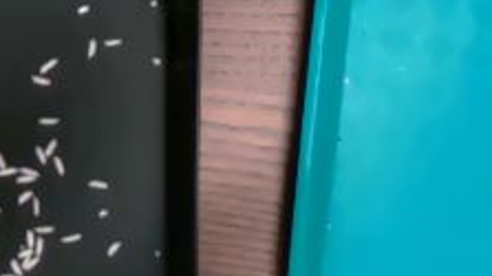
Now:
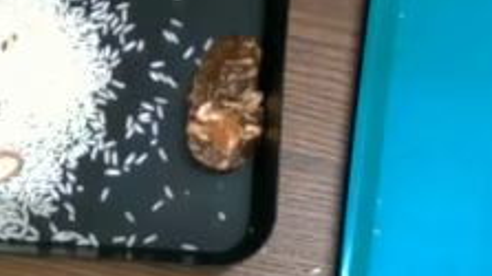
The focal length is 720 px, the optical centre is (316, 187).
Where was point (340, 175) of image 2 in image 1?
out of view
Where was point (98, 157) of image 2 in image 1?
out of view
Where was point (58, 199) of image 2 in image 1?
out of view
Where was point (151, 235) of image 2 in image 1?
out of view
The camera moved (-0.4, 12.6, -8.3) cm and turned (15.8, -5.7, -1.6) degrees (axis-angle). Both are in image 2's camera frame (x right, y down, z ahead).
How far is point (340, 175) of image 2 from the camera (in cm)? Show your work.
Match in image 1: out of view, so can't triangulate
Depth by eye ≈ 34.9 cm
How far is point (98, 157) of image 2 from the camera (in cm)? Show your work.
Match in image 1: out of view, so can't triangulate
Depth by eye ≈ 33.2 cm
